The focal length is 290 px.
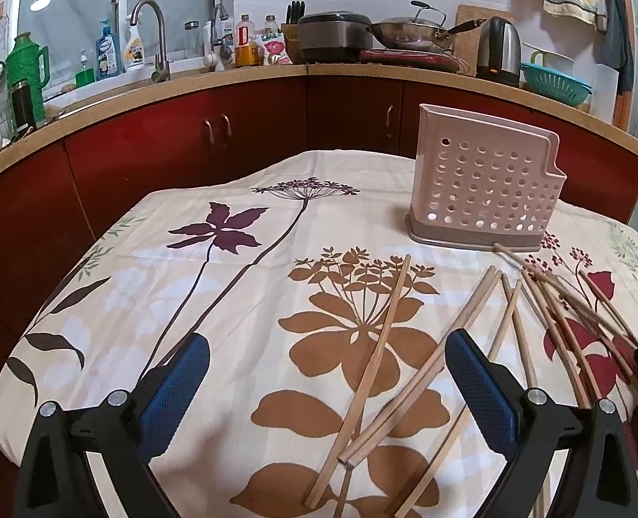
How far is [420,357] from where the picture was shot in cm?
20.1

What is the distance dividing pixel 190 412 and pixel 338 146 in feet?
3.08

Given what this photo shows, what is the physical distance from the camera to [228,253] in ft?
1.00

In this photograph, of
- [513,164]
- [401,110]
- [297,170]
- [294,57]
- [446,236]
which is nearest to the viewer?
[513,164]

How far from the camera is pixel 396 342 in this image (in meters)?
0.21

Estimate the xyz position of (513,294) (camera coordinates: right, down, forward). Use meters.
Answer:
(0.192, 0.036, 0.241)

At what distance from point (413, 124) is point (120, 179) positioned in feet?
2.56

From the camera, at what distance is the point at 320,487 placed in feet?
0.42

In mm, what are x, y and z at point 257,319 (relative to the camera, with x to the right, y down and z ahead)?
(-51, 50, 234)

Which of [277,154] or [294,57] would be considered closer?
[277,154]

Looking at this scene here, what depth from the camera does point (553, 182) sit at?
0.786 feet

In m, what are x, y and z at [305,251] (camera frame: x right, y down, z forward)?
(-0.014, -0.008, 0.307)

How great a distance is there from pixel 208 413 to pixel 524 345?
0.25 metres

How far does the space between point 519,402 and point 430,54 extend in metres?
1.01

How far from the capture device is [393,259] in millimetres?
295

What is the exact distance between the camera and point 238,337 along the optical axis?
220mm

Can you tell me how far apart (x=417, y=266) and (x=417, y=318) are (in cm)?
6.8

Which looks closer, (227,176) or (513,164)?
(513,164)

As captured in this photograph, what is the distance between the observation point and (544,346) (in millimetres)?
190

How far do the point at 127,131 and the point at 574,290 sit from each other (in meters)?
0.84

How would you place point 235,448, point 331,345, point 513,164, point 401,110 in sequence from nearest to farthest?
point 235,448 → point 331,345 → point 513,164 → point 401,110

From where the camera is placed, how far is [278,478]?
13.5 centimetres

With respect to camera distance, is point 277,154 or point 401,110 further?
point 277,154
